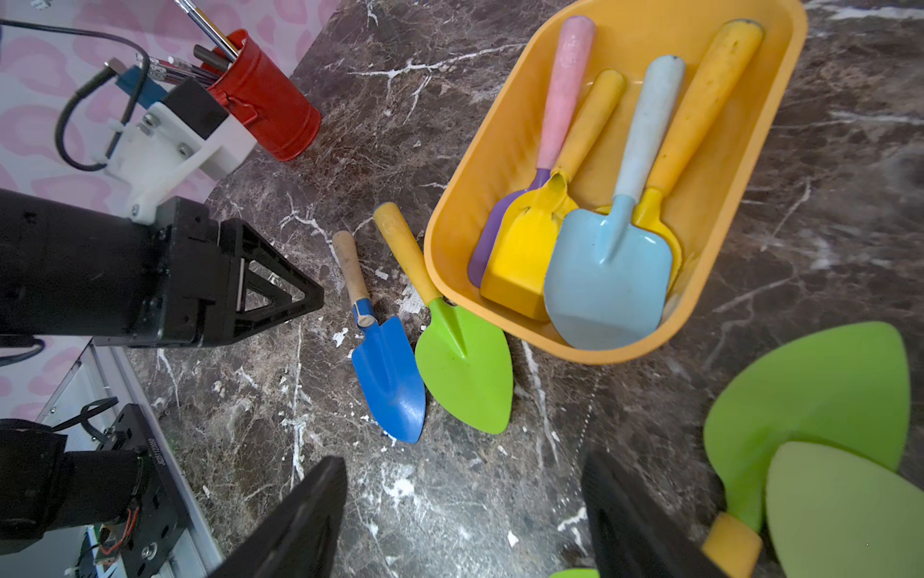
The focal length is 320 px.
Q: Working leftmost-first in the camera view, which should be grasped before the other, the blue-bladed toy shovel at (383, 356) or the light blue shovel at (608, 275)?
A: the blue-bladed toy shovel
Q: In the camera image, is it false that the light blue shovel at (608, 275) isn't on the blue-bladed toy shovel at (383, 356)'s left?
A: no
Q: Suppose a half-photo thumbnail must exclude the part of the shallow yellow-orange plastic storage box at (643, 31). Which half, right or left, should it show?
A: left
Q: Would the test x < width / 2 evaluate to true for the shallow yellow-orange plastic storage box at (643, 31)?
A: no
